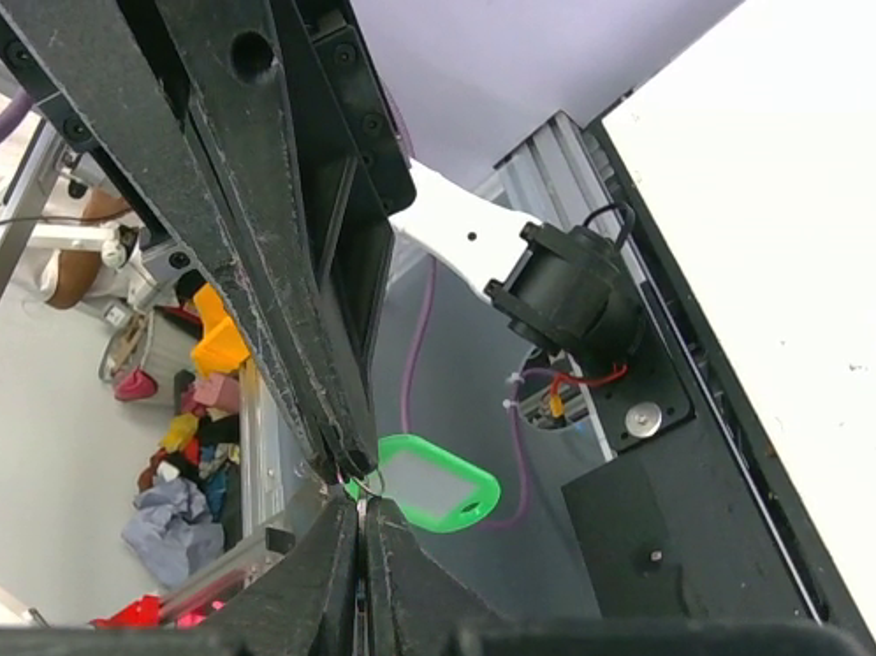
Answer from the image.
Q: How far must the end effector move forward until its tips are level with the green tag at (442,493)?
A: 8 millimeters.
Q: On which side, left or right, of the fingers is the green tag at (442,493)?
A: Right.
